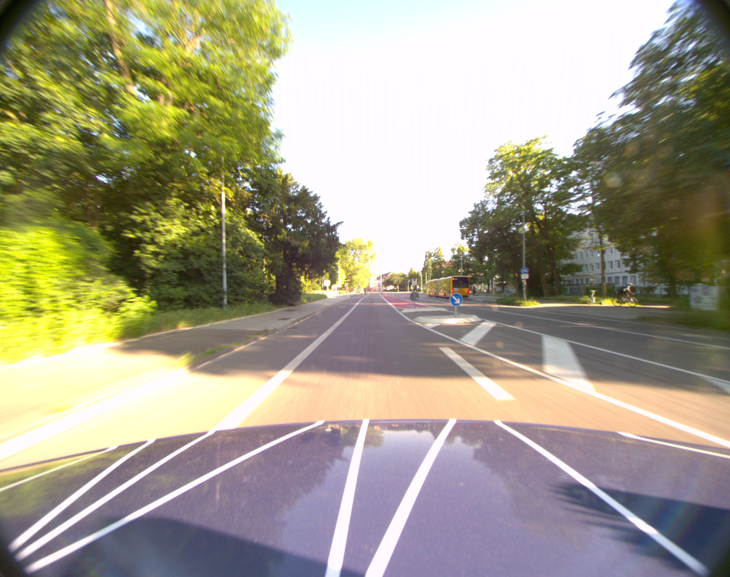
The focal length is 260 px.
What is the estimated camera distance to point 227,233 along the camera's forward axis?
14.1 metres

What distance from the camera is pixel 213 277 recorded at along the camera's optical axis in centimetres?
1423

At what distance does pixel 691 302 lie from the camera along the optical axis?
565 inches

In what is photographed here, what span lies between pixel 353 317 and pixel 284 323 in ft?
14.2

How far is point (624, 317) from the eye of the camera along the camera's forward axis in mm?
13366

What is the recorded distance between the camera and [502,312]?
16.6m

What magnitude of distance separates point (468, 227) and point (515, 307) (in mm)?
12648

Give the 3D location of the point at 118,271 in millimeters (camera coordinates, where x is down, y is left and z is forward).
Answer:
(-945, 11932, 12365)

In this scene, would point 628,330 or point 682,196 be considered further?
point 628,330

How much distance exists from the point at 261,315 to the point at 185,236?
5740mm

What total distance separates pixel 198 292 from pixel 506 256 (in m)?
31.3

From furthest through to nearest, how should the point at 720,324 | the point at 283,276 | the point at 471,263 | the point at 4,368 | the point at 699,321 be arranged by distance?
1. the point at 471,263
2. the point at 283,276
3. the point at 699,321
4. the point at 720,324
5. the point at 4,368

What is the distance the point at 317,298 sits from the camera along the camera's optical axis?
36598 millimetres

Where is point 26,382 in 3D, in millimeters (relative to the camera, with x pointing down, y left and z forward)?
(1642, 6111, 4613)

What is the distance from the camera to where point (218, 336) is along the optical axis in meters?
9.04

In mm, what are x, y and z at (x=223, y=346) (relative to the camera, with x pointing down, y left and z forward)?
(1656, 4314, 7754)

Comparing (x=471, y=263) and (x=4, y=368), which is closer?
(x=4, y=368)

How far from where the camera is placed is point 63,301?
751 cm

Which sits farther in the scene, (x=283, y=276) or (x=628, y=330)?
(x=283, y=276)

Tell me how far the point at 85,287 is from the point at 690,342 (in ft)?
59.6

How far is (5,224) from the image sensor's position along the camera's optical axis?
24.1 feet

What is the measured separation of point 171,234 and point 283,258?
794cm

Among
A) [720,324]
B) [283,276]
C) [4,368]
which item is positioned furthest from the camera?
[283,276]
